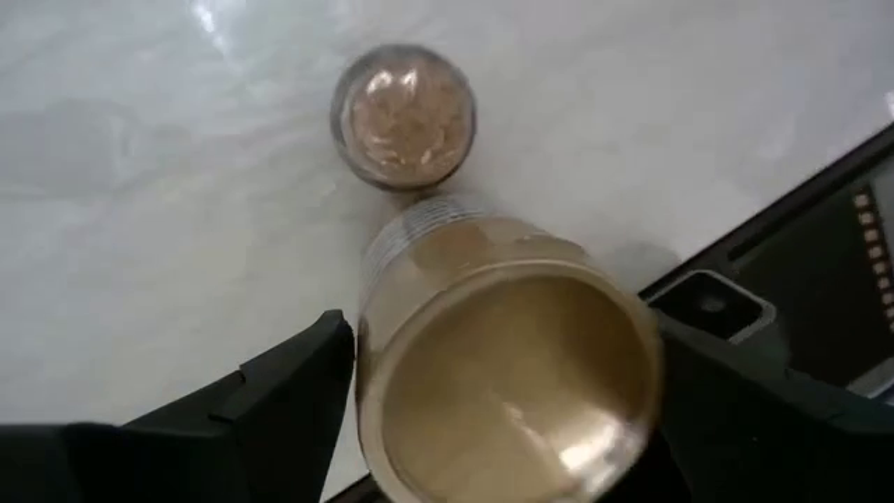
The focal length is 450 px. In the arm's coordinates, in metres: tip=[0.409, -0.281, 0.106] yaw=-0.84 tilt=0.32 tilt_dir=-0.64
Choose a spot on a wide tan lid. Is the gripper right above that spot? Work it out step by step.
Wide tan lid: pixel (510, 370)
Going straight down, the gripper lands at: (493, 334)
Error right in the picture ≈ -0.004 m
Error up in the picture ≈ 0.001 m
Picture right, in the arm's axes = (cos(yaw), sin(yaw)) = (cos(-0.84), sin(-0.84)) = (0.667, -0.745)
Picture up, in the arm's axes = (-sin(yaw), cos(yaw)) = (0.745, 0.667)
Move = error right × picture right + error up × picture up = -0.004 × (0.667, -0.745) + 0.001 × (0.745, 0.667) = (-0.002, 0.004) m
Target = tip + move = (0.409, -0.281) + (-0.002, 0.004) = (0.407, -0.277) m
Length of the move = √((-0.002)² + 0.004²) = 0.004 m
Lined up (within 0.02 m)? 0.004 < 0.02, so yes
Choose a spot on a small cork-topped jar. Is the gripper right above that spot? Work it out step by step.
Small cork-topped jar: pixel (405, 115)
Going straight down, the gripper lands at: (493, 334)
Error right in the picture ≈ -0.016 m
Error up in the picture ≈ 0.051 m
Picture right, in the arm's axes = (cos(yaw), sin(yaw)) = (cos(-0.84), sin(-0.84)) = (0.667, -0.745)
Picture up, in the arm's axes = (-sin(yaw), cos(yaw)) = (0.745, 0.667)
Move = error right × picture right + error up × picture up = -0.016 × (0.667, -0.745) + 0.051 × (0.745, 0.667) = (0.027, 0.046) m
Target = tip + move = (0.409, -0.281) + (0.027, 0.046) = (0.436, -0.235) m
Length of the move = √(0.027² + 0.046²) = 0.053 m
Lined up (within 0.02 m)? 0.053 ≥ 0.02, so no
